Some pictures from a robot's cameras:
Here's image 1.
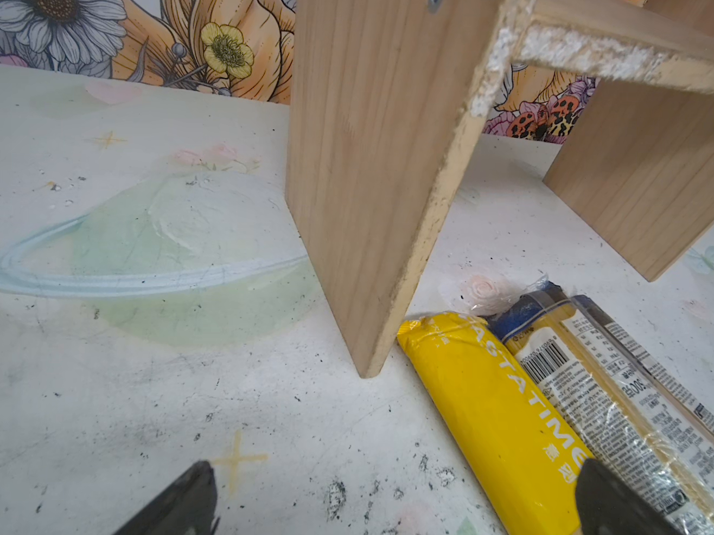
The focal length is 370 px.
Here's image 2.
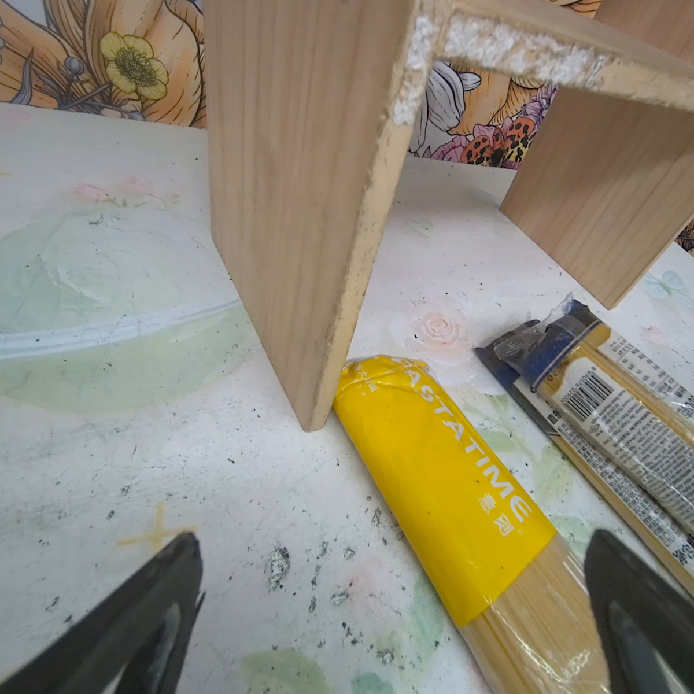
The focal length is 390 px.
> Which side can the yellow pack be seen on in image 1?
Right.
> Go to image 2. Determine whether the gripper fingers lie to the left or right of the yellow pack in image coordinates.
Left.
